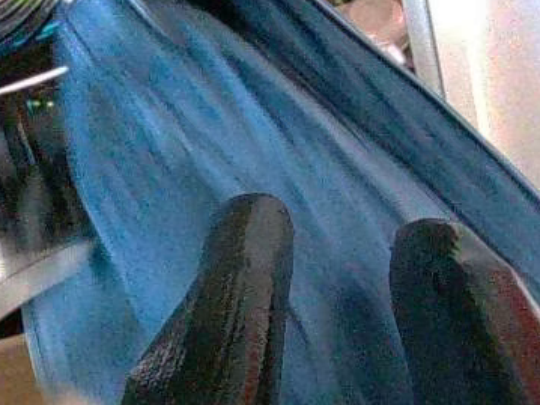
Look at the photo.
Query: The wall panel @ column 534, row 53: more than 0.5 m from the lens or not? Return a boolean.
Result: False
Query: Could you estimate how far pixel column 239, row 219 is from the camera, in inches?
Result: Approximately 3 in
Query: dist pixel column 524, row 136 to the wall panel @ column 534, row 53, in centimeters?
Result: Approximately 5 cm
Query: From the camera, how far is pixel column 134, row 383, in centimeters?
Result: Approximately 6 cm
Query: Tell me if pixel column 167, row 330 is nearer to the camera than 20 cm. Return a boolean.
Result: True
